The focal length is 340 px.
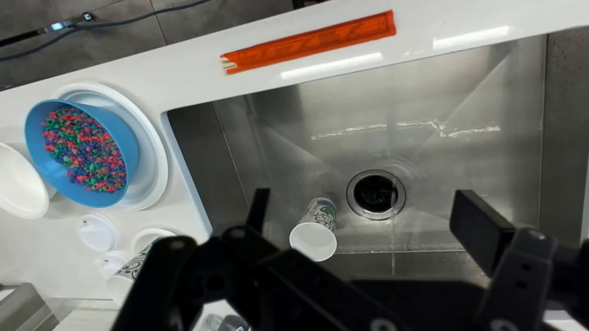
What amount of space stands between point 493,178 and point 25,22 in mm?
1762

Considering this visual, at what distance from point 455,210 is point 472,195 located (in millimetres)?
13

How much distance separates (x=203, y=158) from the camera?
25.97 inches

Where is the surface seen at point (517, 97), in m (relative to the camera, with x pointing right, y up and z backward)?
(0.347, 0.109, -0.533)

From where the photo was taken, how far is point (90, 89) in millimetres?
510

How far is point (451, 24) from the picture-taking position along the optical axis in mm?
372

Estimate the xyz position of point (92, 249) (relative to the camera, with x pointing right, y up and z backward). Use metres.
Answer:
(-0.406, -0.165, -0.674)

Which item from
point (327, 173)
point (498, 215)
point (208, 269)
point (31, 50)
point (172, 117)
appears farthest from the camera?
point (31, 50)

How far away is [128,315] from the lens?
0.264 ft

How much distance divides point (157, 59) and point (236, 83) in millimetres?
120

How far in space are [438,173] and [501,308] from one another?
58.7cm

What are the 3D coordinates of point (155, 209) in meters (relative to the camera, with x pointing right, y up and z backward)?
(-0.249, -0.077, -0.599)

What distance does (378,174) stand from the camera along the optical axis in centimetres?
64.9

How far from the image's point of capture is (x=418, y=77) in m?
0.554

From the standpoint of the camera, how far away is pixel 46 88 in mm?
540

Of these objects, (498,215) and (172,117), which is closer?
(498,215)

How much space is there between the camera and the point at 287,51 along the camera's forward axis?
42.4 centimetres

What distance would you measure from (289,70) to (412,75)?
234 millimetres

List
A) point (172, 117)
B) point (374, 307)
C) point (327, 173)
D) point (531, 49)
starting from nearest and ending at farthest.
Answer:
point (374, 307), point (531, 49), point (172, 117), point (327, 173)

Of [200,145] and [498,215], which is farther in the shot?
[200,145]

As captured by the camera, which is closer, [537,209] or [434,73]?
[434,73]

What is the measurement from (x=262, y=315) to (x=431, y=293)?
48 mm

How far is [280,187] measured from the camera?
2.345ft
